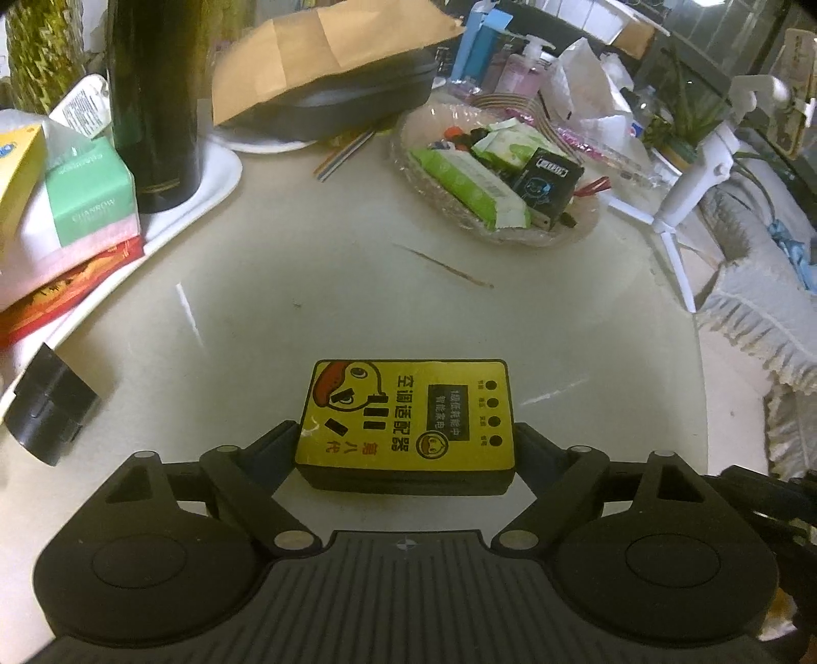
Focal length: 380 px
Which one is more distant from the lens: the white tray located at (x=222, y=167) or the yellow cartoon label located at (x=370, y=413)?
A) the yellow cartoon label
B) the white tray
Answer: B
